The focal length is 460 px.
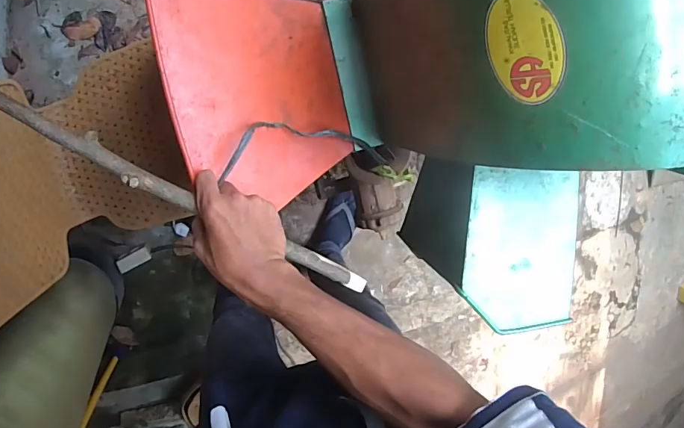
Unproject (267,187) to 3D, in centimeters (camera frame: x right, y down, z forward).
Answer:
(-8.8, -3.2, 53.9)

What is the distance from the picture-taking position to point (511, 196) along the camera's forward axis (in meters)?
0.501

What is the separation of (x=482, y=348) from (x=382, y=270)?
643 millimetres

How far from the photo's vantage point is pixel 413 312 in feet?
5.271

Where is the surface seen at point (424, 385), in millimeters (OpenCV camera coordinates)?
(71, 150, 377)

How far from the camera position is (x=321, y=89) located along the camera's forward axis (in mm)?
555

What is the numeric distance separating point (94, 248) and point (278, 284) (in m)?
1.028

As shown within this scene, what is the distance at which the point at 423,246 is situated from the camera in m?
0.612

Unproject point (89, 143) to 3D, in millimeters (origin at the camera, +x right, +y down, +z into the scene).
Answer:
(-260, -82, 419)

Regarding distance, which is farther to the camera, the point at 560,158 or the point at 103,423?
the point at 103,423

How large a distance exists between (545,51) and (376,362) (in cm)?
30.0

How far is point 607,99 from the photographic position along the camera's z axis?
29.4cm

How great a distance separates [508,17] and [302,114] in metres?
0.290

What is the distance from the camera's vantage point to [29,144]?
2.283 ft

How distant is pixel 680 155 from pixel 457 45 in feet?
0.668

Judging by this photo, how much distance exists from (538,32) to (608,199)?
1.813 m

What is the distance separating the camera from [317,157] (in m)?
0.563

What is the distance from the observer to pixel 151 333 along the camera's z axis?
1.319m

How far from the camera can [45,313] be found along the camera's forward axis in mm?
727

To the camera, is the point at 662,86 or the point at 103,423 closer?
the point at 662,86
